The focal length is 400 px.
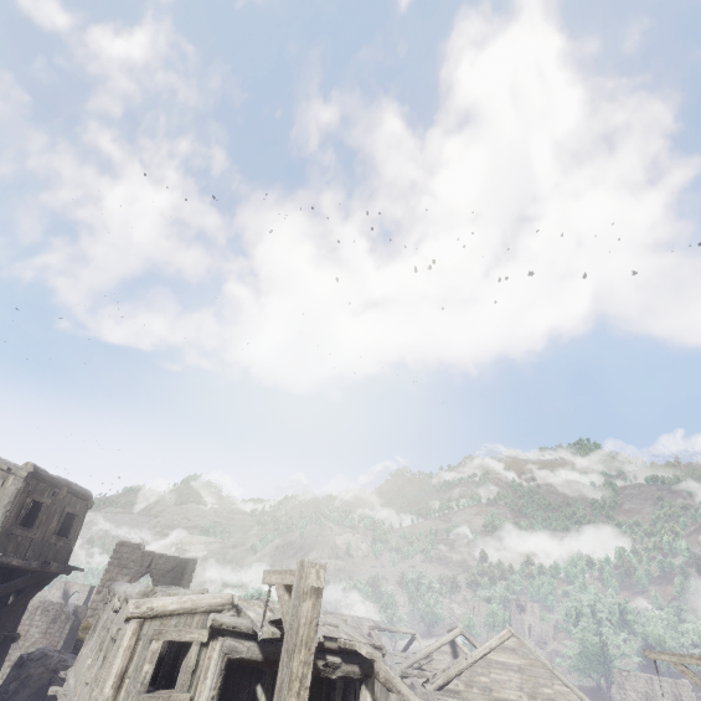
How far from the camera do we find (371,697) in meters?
10.9

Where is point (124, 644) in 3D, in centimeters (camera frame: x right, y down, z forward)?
(-513, 665, 867)

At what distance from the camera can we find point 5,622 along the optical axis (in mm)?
16323

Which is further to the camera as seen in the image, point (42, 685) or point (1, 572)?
point (42, 685)

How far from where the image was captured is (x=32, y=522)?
14.4 meters

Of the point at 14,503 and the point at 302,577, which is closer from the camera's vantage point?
the point at 302,577

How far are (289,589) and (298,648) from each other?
953 millimetres

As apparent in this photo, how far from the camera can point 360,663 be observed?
11091 mm

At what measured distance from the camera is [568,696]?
63.8 feet

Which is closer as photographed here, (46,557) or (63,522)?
(46,557)

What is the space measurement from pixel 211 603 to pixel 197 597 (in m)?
0.38

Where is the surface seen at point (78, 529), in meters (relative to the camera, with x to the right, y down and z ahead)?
(-12.16, 7.99, 17.04)

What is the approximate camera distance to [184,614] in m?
9.54

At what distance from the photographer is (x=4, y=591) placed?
14218mm

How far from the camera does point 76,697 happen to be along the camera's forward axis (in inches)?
430

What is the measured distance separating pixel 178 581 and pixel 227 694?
25226 mm

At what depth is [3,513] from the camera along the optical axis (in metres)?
13.1

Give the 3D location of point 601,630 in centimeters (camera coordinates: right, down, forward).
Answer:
(3312, 3754, 5428)

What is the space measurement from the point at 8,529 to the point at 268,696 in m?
10.5

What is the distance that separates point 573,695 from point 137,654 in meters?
21.2

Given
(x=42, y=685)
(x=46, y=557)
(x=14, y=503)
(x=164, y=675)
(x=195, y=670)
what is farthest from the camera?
(x=42, y=685)

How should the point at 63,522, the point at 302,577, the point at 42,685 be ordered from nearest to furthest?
the point at 302,577 < the point at 63,522 < the point at 42,685

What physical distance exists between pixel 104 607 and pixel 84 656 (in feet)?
5.37
